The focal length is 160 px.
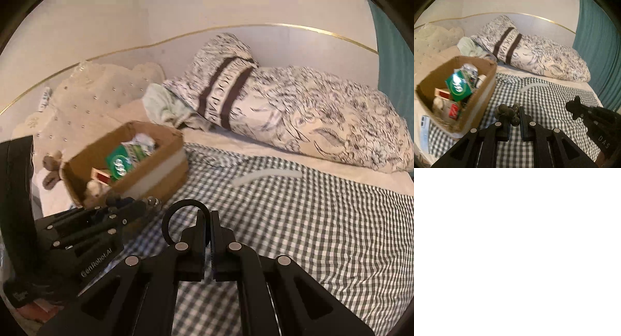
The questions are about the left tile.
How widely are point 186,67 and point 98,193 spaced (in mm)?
1404

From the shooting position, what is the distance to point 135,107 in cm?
66.0

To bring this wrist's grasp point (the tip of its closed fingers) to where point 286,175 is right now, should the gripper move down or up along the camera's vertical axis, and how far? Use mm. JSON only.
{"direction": "up", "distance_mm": 30}

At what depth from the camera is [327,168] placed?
399mm

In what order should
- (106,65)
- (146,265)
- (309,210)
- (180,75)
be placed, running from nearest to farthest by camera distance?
1. (146,265)
2. (309,210)
3. (106,65)
4. (180,75)

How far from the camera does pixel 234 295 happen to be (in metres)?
0.200

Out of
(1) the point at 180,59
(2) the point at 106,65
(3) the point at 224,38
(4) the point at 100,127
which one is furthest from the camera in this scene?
(1) the point at 180,59

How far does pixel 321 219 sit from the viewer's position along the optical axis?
0.277 metres

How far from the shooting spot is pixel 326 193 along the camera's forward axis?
1.086ft

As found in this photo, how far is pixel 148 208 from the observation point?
175 mm

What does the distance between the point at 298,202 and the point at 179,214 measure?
28.0 centimetres

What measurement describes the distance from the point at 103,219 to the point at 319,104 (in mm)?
603

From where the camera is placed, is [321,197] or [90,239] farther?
[321,197]

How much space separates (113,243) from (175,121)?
0.641 metres

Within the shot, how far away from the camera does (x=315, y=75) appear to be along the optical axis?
47.4 cm

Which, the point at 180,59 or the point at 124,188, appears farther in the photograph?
the point at 180,59

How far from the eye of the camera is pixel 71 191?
0.813 ft

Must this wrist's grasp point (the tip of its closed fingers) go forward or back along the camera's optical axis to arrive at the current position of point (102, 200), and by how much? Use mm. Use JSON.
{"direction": "forward", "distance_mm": 71}

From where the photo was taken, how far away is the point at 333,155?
387 mm

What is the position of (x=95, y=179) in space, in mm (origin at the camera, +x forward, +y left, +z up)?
(349, 297, -16)

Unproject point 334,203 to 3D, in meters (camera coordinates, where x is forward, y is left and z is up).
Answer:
(0.298, -0.318, -0.075)

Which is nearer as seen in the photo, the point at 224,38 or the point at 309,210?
the point at 309,210

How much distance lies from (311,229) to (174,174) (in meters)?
0.333

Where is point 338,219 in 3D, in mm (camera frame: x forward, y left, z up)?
(264, -303, -105)

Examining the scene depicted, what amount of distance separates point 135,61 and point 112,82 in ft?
1.229

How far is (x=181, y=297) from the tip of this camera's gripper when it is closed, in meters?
0.186

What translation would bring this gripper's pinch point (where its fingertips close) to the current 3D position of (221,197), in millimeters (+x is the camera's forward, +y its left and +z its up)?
(247, -33, -20)
